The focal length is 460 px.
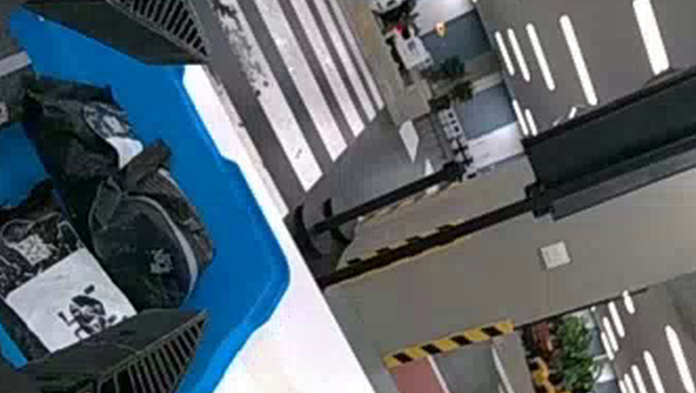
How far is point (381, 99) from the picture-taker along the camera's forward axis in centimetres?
635.3

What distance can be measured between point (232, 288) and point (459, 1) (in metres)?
10.449

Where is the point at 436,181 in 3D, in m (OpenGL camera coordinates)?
(0.467, 0.078, -2.376)

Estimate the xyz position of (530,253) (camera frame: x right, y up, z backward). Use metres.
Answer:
(0.978, -0.303, -2.380)

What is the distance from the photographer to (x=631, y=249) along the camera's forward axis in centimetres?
226.1

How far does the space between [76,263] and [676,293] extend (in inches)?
272.99

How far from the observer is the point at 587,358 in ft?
30.400

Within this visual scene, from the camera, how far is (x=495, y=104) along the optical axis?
386.94 inches

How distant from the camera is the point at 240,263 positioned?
1.296 feet

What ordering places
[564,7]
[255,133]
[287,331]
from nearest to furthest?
1. [287,331]
2. [255,133]
3. [564,7]

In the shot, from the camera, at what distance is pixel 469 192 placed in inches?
111.05

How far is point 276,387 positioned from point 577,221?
221.5cm

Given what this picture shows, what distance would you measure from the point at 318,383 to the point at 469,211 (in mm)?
2136

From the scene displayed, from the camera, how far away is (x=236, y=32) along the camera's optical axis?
2.611 m

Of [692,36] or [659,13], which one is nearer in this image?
[692,36]

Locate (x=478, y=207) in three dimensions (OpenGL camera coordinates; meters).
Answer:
(0.738, -0.059, -2.536)

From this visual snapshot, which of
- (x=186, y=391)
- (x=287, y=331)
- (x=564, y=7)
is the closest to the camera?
(x=186, y=391)

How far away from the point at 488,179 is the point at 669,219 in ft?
3.340

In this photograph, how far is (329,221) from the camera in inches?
100.84

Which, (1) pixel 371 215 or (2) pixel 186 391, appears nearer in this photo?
(2) pixel 186 391

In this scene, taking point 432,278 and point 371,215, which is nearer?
point 432,278

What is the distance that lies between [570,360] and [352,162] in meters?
8.058

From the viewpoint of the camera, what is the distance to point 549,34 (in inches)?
250.89
